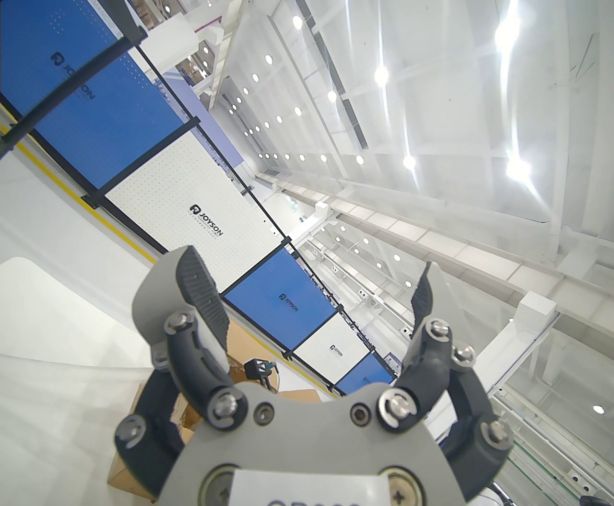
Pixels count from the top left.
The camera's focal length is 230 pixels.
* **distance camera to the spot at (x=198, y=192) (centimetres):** 220
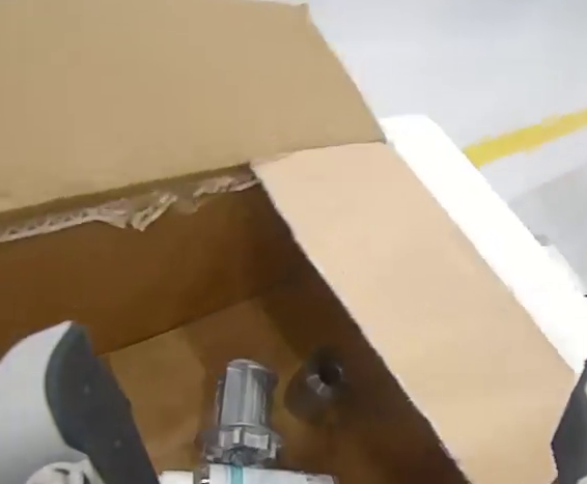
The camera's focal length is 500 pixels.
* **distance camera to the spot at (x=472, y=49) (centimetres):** 252
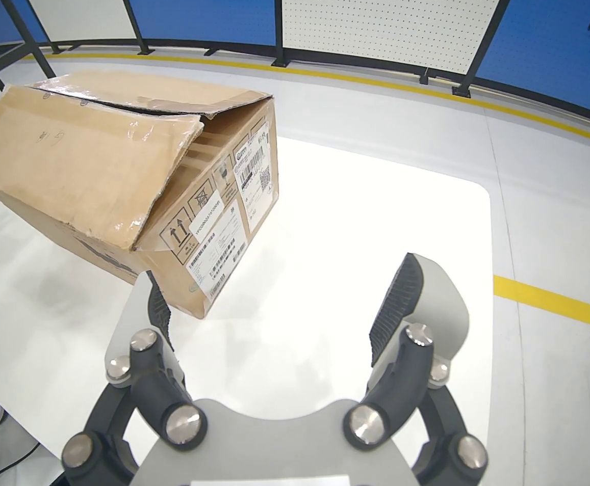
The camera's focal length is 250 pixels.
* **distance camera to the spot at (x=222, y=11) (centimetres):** 193
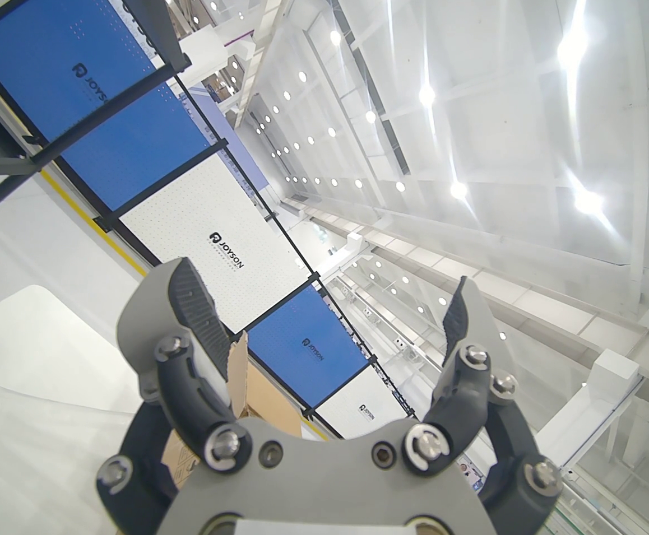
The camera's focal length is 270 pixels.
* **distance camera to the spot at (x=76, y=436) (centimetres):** 39
